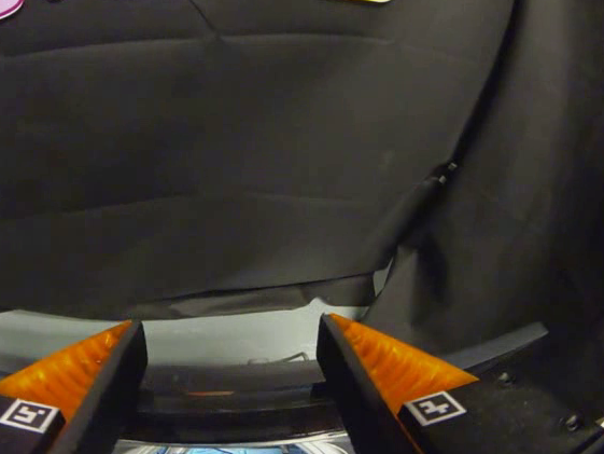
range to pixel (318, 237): 33 in
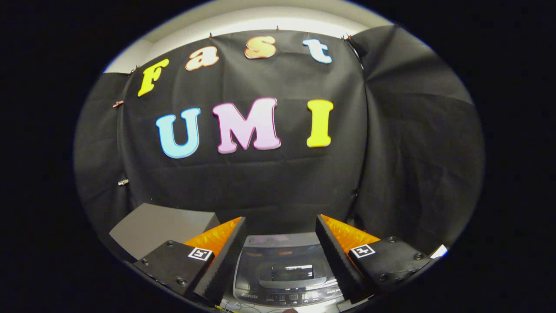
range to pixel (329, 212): 38 in
